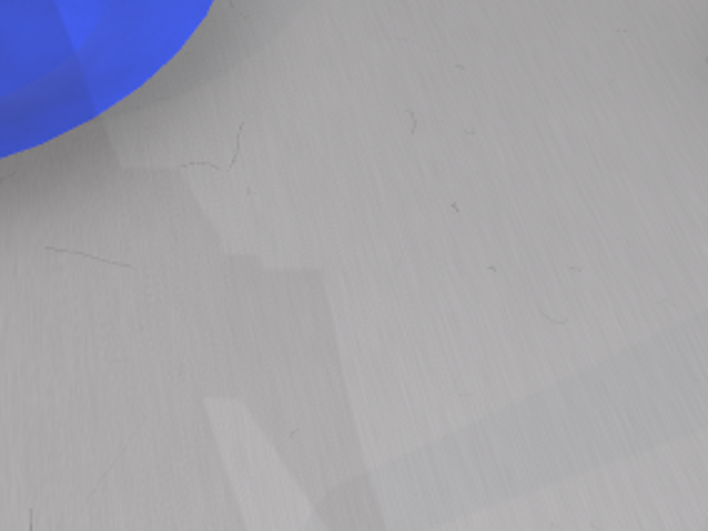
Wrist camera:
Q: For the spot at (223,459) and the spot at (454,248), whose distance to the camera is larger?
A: The spot at (454,248).
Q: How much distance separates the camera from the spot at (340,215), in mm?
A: 260 mm.
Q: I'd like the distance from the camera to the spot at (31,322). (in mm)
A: 238 mm.
